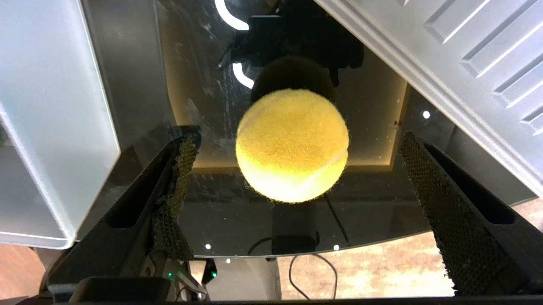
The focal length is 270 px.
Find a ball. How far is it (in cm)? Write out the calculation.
Pixel: (293, 143)
Edge pixels: (235, 141), (347, 150)
Size in pixels = √((347 − 235)² + (150 − 141)²) = 112 px
Physical size ≈ 6.0 cm
Depth = focal length × physical size ÷ size in pixels = 270 × 6.0 ÷ 112 = 14.5 cm
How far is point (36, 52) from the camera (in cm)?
11.3
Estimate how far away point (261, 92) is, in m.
0.179
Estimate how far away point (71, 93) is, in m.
0.138
